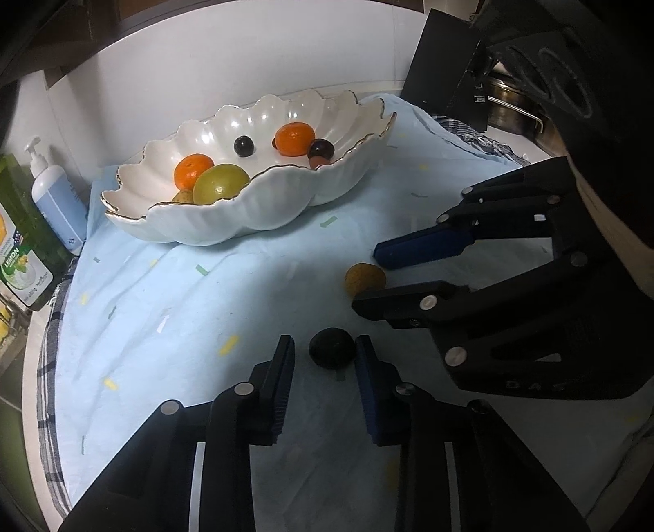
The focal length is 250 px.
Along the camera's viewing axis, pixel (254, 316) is 5.6 inches out.
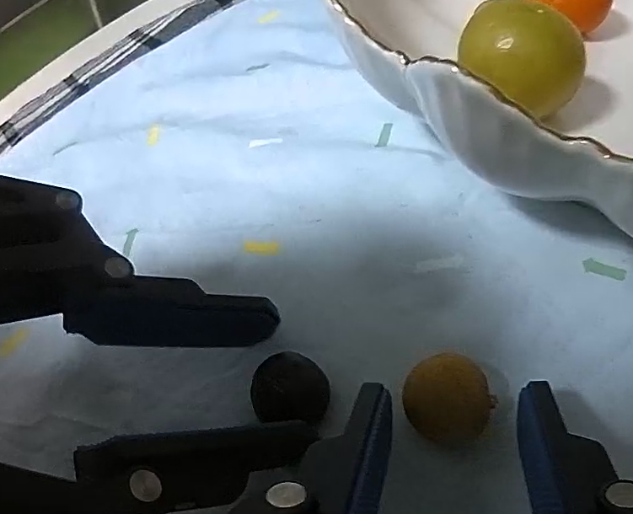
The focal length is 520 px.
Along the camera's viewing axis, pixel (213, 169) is 8.3 inches out.
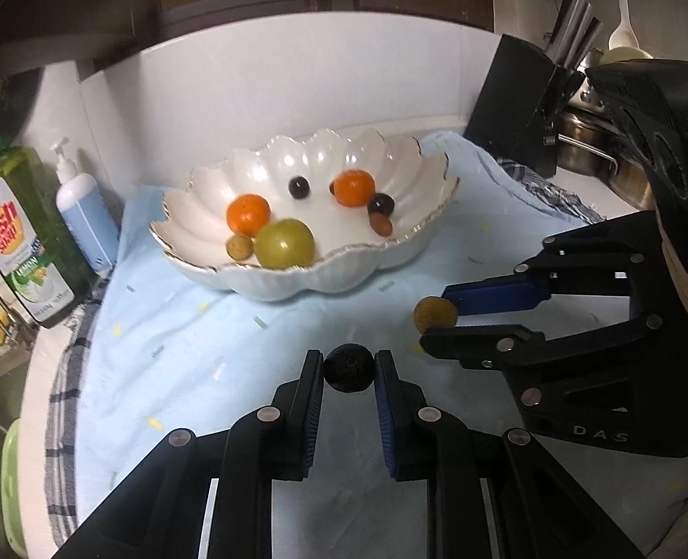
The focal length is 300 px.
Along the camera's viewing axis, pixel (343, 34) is 12.0 inches out.
